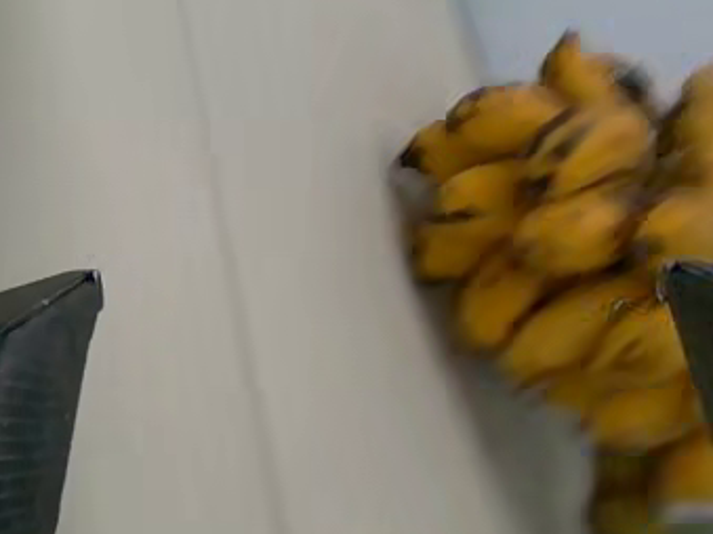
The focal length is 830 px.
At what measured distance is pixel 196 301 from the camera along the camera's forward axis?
0.777 ft

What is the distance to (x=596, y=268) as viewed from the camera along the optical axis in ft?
1.117

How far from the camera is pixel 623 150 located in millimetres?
345

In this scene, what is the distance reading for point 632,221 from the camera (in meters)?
0.337

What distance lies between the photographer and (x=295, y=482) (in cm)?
24.6

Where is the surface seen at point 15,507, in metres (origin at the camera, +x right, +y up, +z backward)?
(-0.030, -0.022, -0.073)

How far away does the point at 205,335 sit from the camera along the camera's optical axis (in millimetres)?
234

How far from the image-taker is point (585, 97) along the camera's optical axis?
14.74 inches

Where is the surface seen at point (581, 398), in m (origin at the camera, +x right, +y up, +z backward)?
(0.096, -0.056, -0.366)

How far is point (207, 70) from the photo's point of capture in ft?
0.952

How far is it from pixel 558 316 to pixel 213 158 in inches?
6.27

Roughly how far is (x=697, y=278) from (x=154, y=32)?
21.6 centimetres

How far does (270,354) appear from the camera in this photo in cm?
25.9

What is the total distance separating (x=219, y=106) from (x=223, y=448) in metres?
0.125

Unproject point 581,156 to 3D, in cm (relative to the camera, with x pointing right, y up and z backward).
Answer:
(9.0, 4.5, -33.9)
